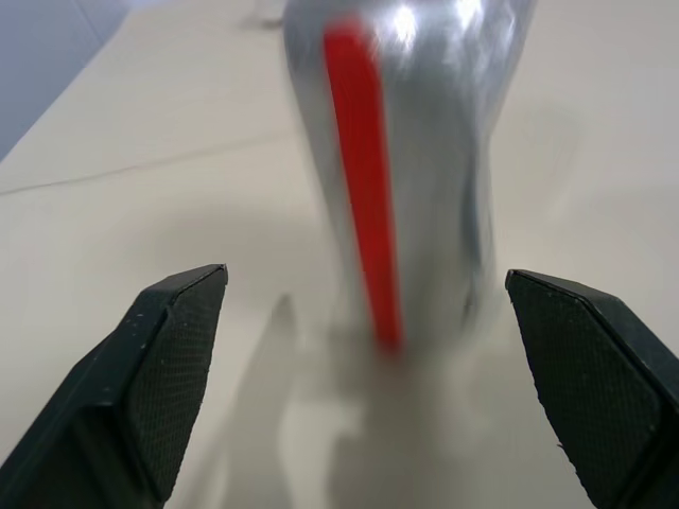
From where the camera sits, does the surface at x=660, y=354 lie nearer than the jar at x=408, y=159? yes
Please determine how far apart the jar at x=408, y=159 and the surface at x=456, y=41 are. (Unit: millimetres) approx. 24 mm
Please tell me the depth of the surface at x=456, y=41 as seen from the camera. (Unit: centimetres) approx. 7 cm
